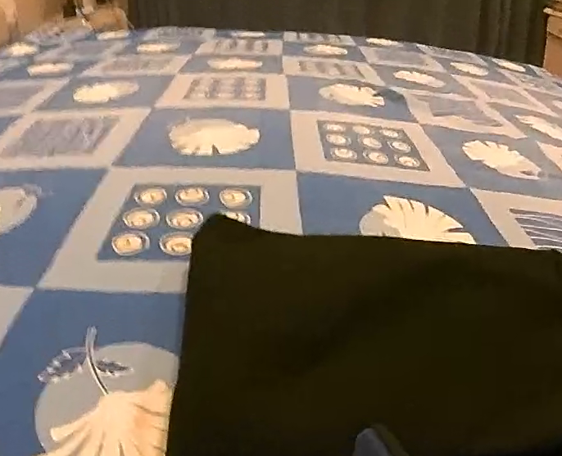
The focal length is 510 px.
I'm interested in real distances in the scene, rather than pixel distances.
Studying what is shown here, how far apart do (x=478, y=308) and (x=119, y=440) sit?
242mm

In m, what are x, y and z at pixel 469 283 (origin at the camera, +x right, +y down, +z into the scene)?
(0.131, 0.034, 0.329)

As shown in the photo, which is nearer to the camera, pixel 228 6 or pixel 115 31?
pixel 115 31

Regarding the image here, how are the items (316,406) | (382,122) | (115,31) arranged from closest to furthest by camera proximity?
1. (316,406)
2. (382,122)
3. (115,31)

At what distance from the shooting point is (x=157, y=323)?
0.352 meters

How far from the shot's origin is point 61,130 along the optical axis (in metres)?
0.708

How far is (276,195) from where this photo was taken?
0.543 meters

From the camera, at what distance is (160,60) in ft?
3.767

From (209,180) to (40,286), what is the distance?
0.801 ft

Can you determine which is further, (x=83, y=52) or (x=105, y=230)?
(x=83, y=52)

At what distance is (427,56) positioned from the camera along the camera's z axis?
1422mm

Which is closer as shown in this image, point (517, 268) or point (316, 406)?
point (316, 406)

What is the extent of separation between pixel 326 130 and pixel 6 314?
0.528m

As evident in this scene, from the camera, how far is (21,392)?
28.0cm

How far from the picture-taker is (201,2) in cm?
276.1

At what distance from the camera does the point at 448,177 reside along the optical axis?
25.21 inches

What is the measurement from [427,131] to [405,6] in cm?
238.0

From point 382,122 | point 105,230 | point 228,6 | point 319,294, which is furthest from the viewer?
point 228,6

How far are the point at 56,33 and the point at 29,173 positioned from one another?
1.178 m

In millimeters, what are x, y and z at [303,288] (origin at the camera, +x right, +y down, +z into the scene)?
(15, 39, 323)

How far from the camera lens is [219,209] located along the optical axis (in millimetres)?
510

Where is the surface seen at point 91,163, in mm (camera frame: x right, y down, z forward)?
(-236, -87, 601)

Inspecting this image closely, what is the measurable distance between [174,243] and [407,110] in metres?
0.597
